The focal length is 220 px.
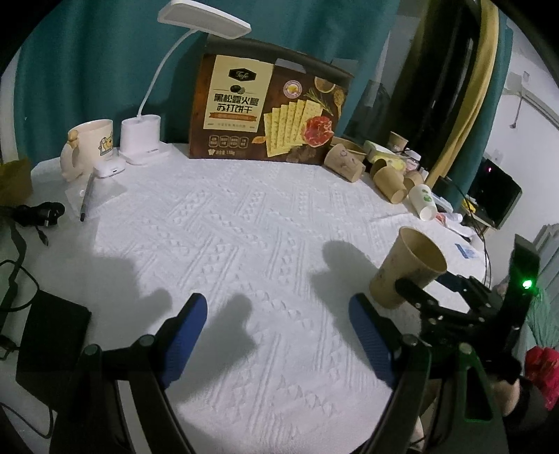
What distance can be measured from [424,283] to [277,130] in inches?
15.37

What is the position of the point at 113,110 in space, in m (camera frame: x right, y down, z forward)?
(-0.362, -0.282, 0.307)

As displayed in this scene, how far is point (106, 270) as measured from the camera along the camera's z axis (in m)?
0.166

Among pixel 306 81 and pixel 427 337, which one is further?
pixel 306 81

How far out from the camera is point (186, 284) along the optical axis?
191 mm

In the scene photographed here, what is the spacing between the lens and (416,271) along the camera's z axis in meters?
0.180

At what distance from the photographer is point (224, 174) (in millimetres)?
368

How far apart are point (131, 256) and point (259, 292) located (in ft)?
0.472

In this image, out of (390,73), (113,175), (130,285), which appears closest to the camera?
(130,285)

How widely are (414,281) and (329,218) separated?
0.186 m

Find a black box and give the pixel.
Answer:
(52, 335)

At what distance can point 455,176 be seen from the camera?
0.858m

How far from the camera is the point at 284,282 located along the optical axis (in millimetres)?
226

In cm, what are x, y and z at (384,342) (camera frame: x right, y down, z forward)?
(4.5, 4.4, 7.3)

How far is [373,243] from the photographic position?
1.071 feet

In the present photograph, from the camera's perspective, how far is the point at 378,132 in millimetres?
1159

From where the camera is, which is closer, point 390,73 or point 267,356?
point 267,356

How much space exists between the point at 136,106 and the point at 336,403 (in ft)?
1.956
